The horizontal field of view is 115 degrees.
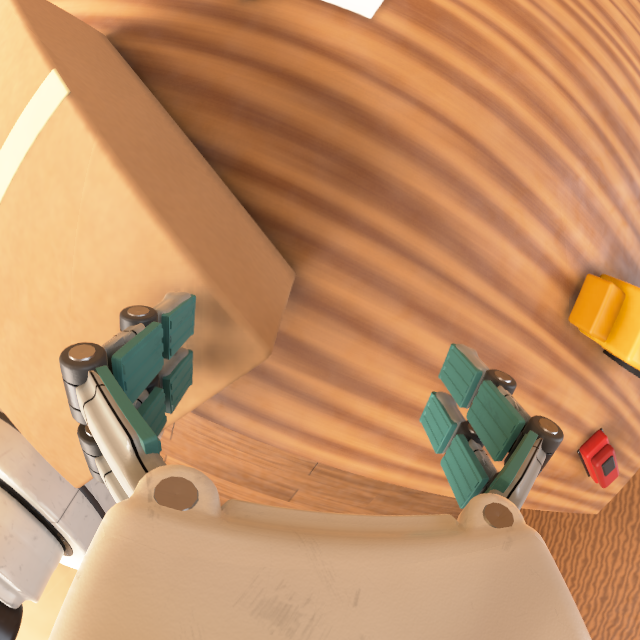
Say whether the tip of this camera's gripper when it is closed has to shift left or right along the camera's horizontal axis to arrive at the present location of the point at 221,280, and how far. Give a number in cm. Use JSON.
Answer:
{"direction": "left", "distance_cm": 4.8}

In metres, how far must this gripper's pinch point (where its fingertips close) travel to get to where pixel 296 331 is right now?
0.198

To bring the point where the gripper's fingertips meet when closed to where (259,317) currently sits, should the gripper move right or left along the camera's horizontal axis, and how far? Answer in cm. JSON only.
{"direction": "left", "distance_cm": 3.2}

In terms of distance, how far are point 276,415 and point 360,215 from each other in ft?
0.843

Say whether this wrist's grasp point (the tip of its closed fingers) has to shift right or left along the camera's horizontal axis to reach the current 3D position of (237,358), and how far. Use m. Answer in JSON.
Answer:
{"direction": "left", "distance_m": 0.040}

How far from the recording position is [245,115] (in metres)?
0.262

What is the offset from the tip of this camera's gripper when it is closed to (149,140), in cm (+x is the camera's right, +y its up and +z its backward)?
(-11.4, 14.2, -2.1)

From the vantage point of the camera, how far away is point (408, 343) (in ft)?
1.147

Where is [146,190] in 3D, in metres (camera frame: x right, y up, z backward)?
(-0.085, 0.063, -0.130)

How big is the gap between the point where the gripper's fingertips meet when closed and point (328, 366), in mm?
215

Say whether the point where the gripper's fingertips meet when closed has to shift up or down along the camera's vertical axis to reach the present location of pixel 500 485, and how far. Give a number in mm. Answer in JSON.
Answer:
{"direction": "down", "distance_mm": 20}

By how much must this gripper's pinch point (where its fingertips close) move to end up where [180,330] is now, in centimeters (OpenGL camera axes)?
(-5.6, 1.7, 2.7)

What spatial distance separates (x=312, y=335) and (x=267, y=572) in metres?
0.313

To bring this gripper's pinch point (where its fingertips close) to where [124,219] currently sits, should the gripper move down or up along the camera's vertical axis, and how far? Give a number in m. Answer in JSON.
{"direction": "up", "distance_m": 0.070}

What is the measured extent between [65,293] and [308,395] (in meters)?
0.288

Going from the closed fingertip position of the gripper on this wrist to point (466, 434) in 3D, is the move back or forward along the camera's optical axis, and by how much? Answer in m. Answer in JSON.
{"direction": "back", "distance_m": 0.025}

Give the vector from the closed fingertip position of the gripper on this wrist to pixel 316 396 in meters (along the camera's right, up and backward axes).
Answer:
(-0.004, -0.071, -0.227)

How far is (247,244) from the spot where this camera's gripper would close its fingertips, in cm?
12.4

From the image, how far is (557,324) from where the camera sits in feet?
1.123

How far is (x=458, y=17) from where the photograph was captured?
212 mm
